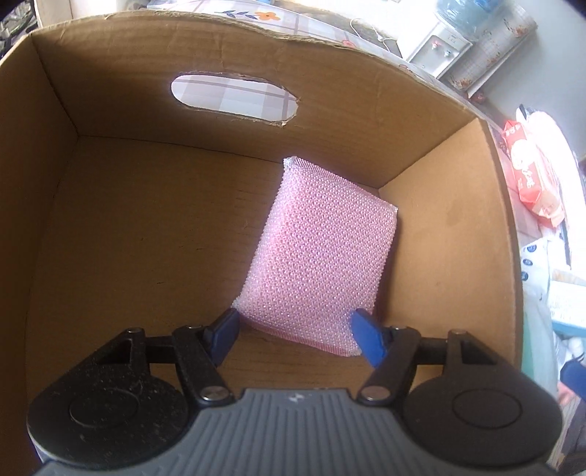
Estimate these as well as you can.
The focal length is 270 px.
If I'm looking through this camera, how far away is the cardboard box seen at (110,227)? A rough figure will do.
Looks like 155 mm.
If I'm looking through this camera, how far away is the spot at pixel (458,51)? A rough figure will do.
Looks like 1012 mm.
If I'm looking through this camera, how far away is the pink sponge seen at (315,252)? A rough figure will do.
Looks like 161 mm.
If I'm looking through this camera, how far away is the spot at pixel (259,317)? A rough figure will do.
Looks like 151 mm.
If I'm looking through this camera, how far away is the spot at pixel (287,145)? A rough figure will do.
Looks like 182 mm.
